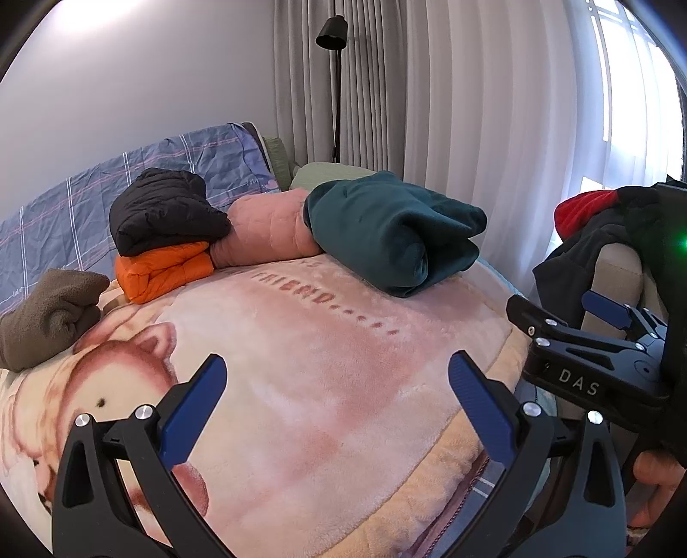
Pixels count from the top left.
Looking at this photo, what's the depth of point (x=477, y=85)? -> Approx. 0.541 m.
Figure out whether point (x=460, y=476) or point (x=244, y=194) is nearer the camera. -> Point (x=460, y=476).
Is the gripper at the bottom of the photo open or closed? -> It is open.
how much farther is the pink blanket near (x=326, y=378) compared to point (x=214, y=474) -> Approx. 0.098 m.
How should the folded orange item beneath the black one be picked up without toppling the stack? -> Lift the black item off first.
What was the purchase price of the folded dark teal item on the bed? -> The photo cannot tell.
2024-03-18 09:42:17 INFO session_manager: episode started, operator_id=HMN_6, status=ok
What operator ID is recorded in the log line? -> HMN_6
